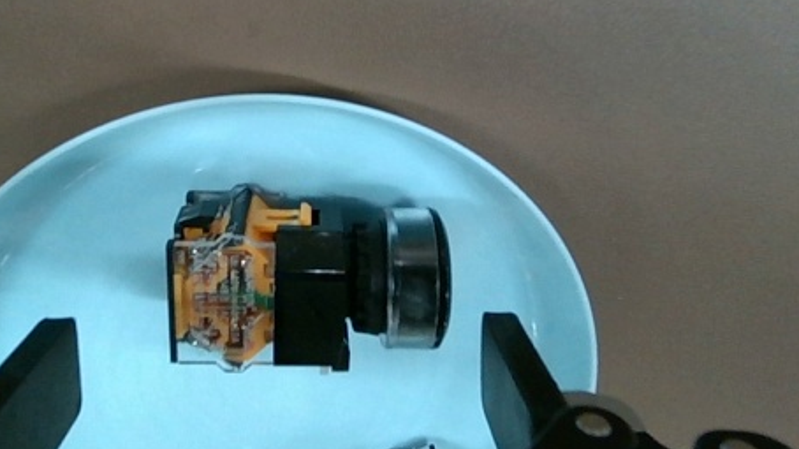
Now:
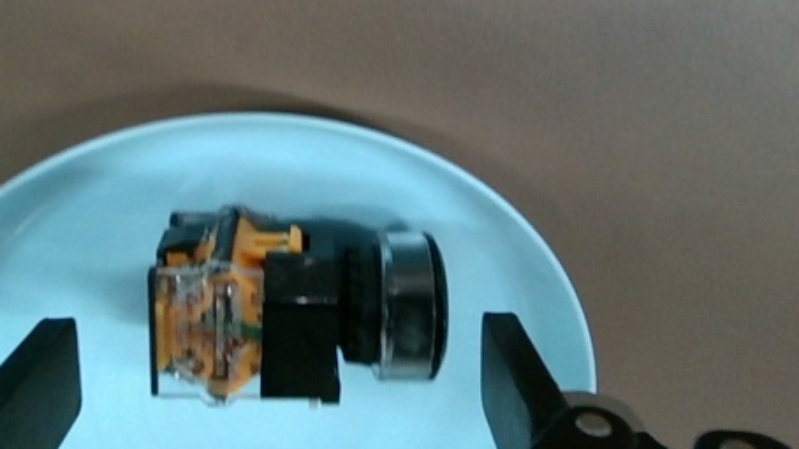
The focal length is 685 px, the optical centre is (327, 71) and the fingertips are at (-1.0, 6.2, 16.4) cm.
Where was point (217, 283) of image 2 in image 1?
[231, 254]
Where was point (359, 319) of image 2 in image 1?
[367, 289]
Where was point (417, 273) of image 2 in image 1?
[422, 246]
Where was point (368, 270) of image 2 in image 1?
[375, 243]
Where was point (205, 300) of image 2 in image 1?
[220, 271]
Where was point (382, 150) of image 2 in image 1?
[388, 129]
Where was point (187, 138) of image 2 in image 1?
[201, 119]
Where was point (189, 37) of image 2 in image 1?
[201, 24]
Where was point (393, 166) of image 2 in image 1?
[398, 144]
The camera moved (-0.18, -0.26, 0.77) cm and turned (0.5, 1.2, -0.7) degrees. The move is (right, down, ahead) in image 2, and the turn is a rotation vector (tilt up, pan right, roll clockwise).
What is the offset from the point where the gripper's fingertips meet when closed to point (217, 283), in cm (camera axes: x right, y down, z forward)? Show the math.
Same point in image 1: (231, 254)
Lens distortion: small
Without the rotation = (231, 254) rotated by (-0.5, -1.2, 0.7) degrees = (214, 260)
Disparity in y = 260 - 283 = -23 px
Pixels from centre = 260 - 71 = 189 px
Depth = (focal length · move down - pixels from centre · move ahead) / disparity = (685 · (-0.26) - 189 · 0.77) / (-23) = (-178.1 - 145.53) / (-23) = -323.63 / (-23) = 14.1 cm
Right of the camera = (x - centre x) · depth / focal length = (217 - 327) · 14.1 / 685 = -2.3 cm
Down from the camera = (y - centre y) · depth / focal length = (283 - 71) · 14.1 / 685 = 4.4 cm
Offset = (right, down, depth) - fingertips = (-2.3, 4.4, 14.1) - (-1.0, 6.2, 16.4) = (-1.3, -1.8, -2.3) cm
Is that point where the fingertips would close? no
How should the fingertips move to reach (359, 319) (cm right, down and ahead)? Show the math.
Same point in image 1: (367, 289)
Lens distortion: small
Without the rotation = (367, 289) rotated by (-0.5, -1.2, 0.7) degrees = (350, 296)
Disparity in y = 296 - 319 = -23 px
Pixels from centre = 296 - 71 = 225 px
Depth = (focal length · move down - pixels from centre · move ahead) / disparity = (685 · (-0.26) - 225 · 0.77) / (-23) = (-178.1 - 173.25) / (-23) = -351.35 / (-23) = 15.3 cm
Right of the camera = (x - centre x) · depth / focal length = (359 - 327) · 15.3 / 685 = 0.7 cm
Down from the camera = (y - centre y) · depth / focal length = (319 - 71) · 15.3 / 685 = 5.5 cm
Offset = (right, down, depth) - fingertips = (0.7, 5.5, 15.3) - (-1.0, 6.2, 16.4) = (1.7, -0.7, -1.1) cm
Is that point where the fingertips would close? yes
